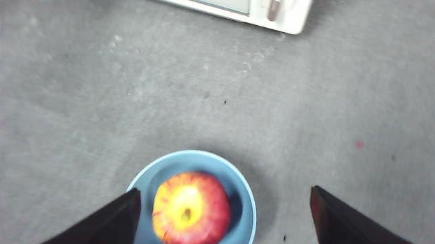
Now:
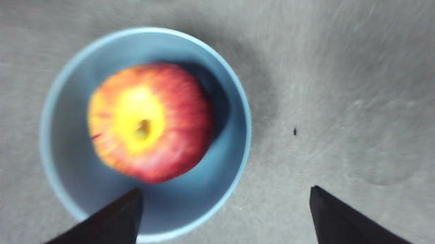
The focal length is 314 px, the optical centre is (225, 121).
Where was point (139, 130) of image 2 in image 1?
[185, 214]
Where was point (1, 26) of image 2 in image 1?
[96, 128]
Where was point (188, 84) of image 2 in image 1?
[219, 189]
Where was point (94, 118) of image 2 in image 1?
[159, 201]
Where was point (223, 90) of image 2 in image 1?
[239, 197]
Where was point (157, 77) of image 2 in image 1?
[202, 182]
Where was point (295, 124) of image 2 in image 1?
[285, 232]
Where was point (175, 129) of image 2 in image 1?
[208, 217]
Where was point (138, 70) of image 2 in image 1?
[191, 176]
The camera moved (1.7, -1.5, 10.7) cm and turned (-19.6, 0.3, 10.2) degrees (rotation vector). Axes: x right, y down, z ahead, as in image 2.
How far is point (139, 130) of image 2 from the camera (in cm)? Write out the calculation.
Same point in image 1: (185, 214)
Lens distortion: small
Corrected for the turn = (185, 214) rotated by (19.6, -0.3, -10.2) degrees = (192, 110)
Parallax in x = 192 - 139 = 53 px
Pixels from centre = 192 - 225 = -33 px
Depth = (focal length * move right - pixels from centre * move ahead) / parallax = (314 * 1.7 - (-33) * 10.7) / 53 = (533.8 - (-353.1)) / 53 = 886.9 / 53 = 16.7 cm
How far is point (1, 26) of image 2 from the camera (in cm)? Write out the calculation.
Same point in image 1: (96, 128)
Lens distortion: small
Corrected for the turn = (96, 128) rotated by (19.6, -0.3, -10.2) degrees = (82, 42)
Parallax in x = 82 - 1 = 81 px
Pixels from centre = 82 - 225 = -143 px
Depth = (focal length * move right - pixels from centre * move ahead) / parallax = (314 * 1.7 - (-143) * 10.7) / 81 = (533.8 - (-1530.1)) / 81 = 2063.9 / 81 = 25.5 cm
